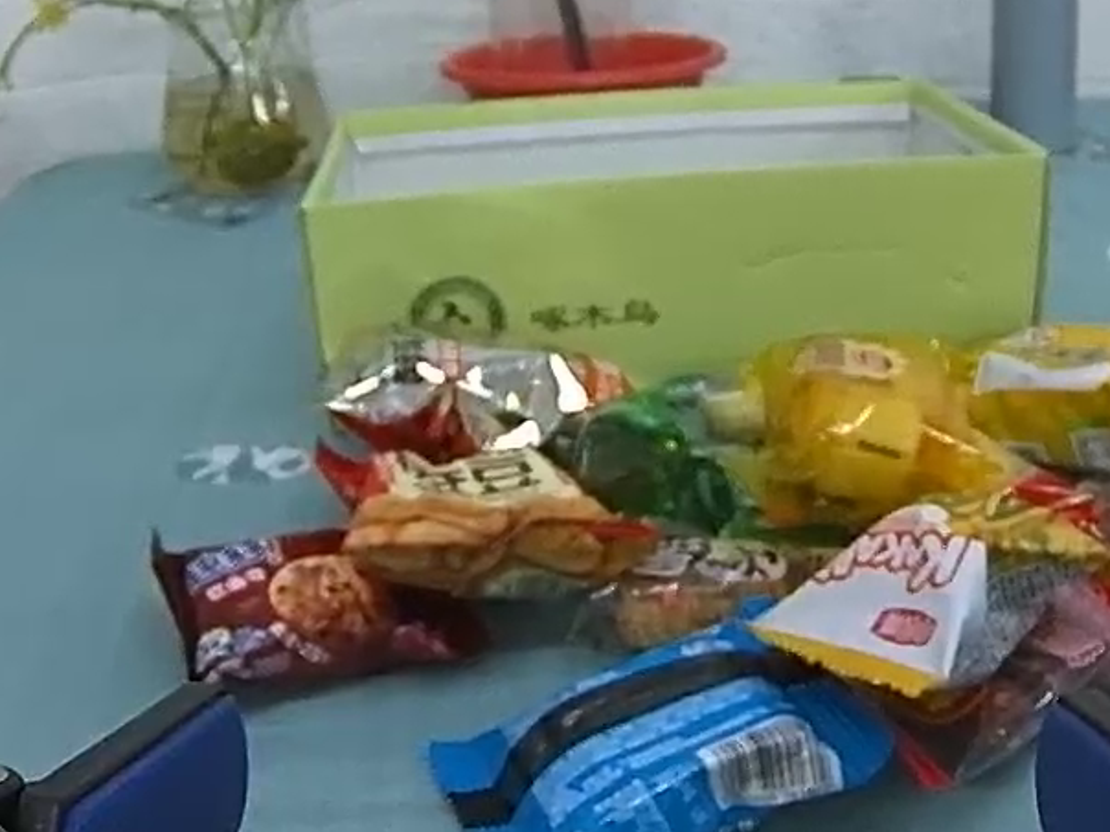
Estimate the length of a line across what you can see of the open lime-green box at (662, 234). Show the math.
Real size ≈ 28.3 cm
Edge pixels: (304, 259), (1049, 209)
Size in the image = √((1049 − 304)² + (259 − 209)²) = 747 px
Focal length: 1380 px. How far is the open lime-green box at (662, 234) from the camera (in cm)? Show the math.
Distance from the camera = focal length × real size ÷ size in the image = 1380 × 28.3 ÷ 747 = 52.3 cm
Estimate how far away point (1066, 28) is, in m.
0.864
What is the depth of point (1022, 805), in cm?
31.3
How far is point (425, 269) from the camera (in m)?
0.495
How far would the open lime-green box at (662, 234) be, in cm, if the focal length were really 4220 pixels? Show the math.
Distance from the camera = focal length × real size ÷ size in the image = 4220 × 28.3 ÷ 747 = 159.9 cm
